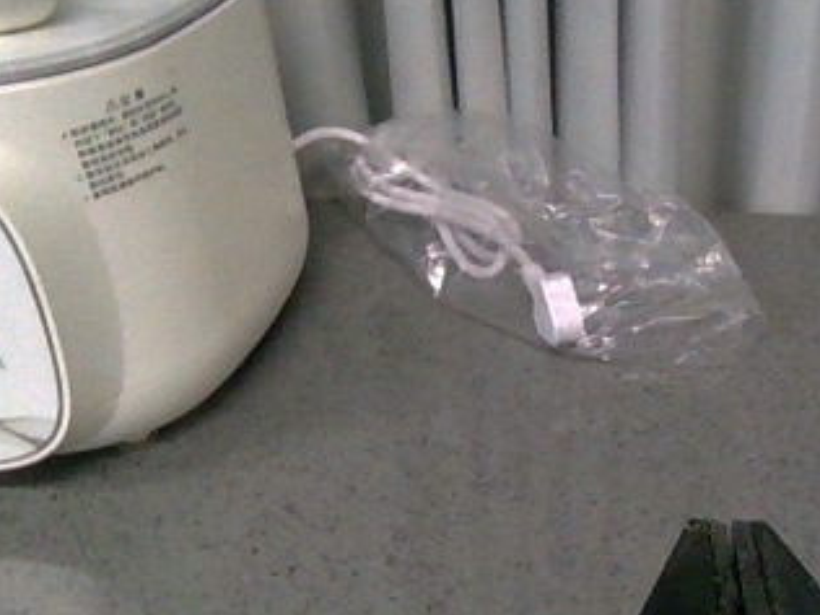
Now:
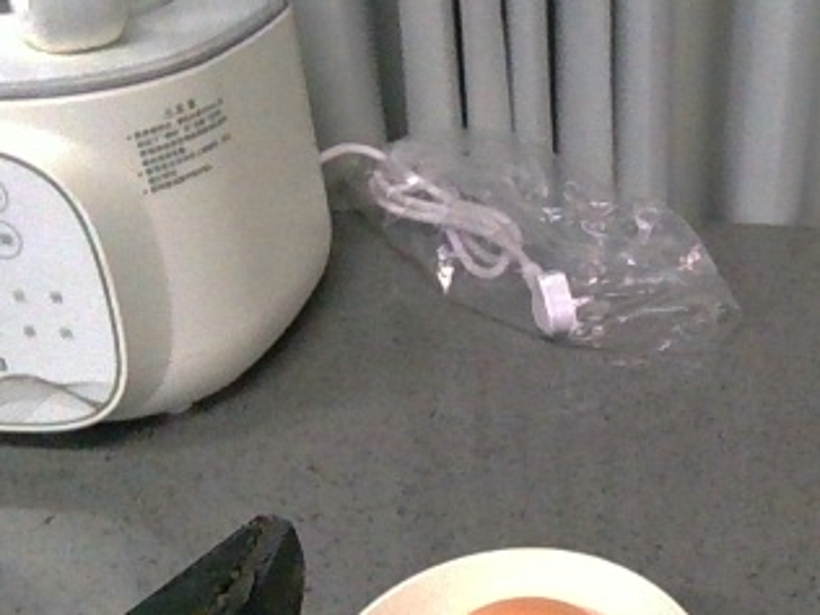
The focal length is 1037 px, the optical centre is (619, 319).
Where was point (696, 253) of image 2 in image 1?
[716, 253]
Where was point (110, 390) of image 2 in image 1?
[52, 425]
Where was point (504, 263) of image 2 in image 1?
[502, 261]
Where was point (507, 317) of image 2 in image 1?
[505, 324]
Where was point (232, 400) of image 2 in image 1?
[197, 426]
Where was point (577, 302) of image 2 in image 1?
[584, 310]
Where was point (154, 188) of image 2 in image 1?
[96, 193]
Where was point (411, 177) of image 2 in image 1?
[397, 164]
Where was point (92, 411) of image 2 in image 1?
[32, 448]
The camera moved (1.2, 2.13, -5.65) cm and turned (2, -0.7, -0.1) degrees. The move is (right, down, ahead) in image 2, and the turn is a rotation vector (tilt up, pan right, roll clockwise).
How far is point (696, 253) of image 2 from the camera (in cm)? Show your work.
Same point in image 1: (716, 253)
Lens distortion: small
With the camera's turn undone = (716, 253) rotated by (-2, 0.7, 0.1) degrees = (729, 289)
Disparity in y = 289 − 253 = 36 px
Pixels from centre = 289 − 319 = -30 px
Depth = (focal length × move down − pixels from centre × move ahead) ÷ disparity = (1037 × 2.13 − (-30) × (-5.65)) ÷ 36 = (2208.81 − 169.5) ÷ 36 = 2039.31 ÷ 36 = 56.6 cm
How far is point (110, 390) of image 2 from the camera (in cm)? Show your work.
Same point in image 1: (52, 425)
Lens distortion: small
With the camera's turn undone = (52, 425) rotated by (-2, 0.7, 0.1) degrees = (66, 460)
Disparity in y = 460 − 390 = 70 px
Pixels from centre = 460 − 319 = 141 px
Depth = (focal length × move down − pixels from centre × move ahead) ÷ disparity = (1037 × 2.13 − 141 × (-5.65)) ÷ 70 = (2208.81 − (-796.65)) ÷ 70 = 3005.46 ÷ 70 = 42.9 cm
